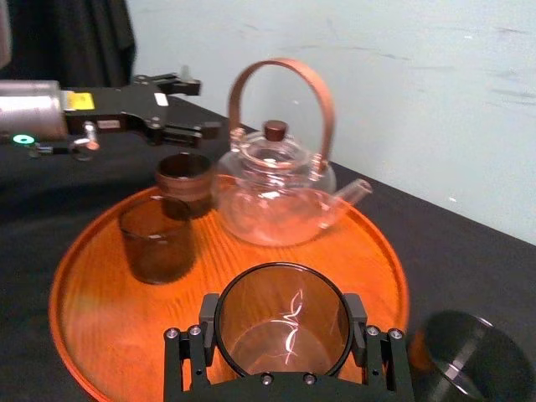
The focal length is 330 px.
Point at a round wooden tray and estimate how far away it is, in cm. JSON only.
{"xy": [110, 318], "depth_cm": 28.2}
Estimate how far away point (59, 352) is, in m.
0.24
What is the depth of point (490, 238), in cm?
40.7
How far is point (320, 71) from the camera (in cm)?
53.3
